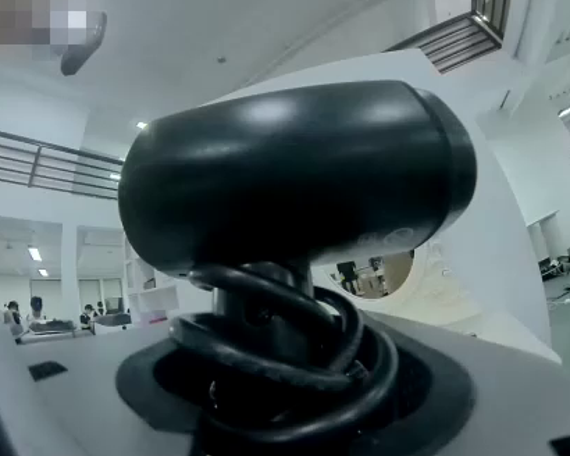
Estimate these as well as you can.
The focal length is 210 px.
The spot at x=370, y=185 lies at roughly 6.8 cm from the camera.
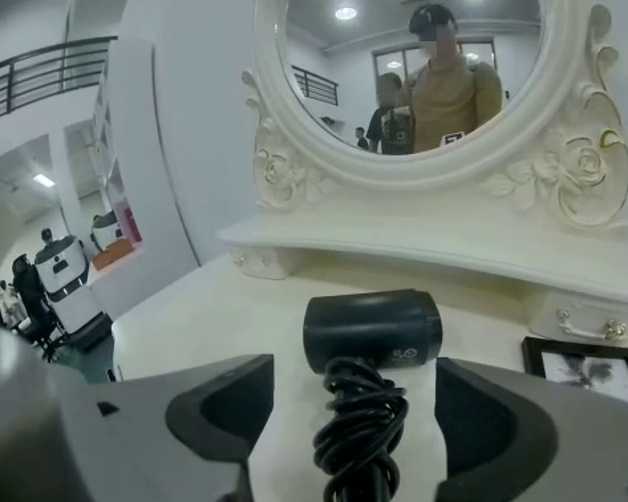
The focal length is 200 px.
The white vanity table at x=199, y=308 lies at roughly 34.9 cm from the camera.
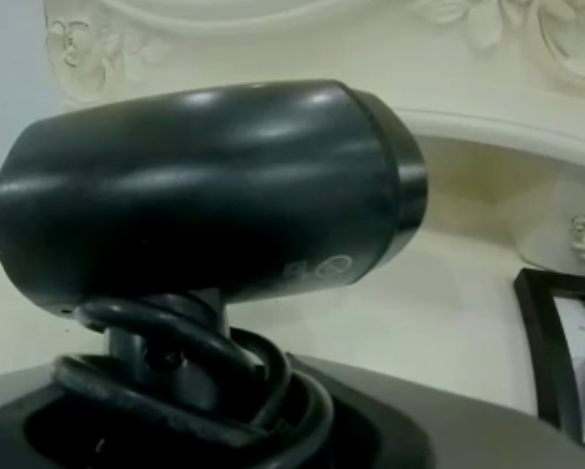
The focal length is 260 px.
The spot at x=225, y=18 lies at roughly 19.4 cm from the camera.
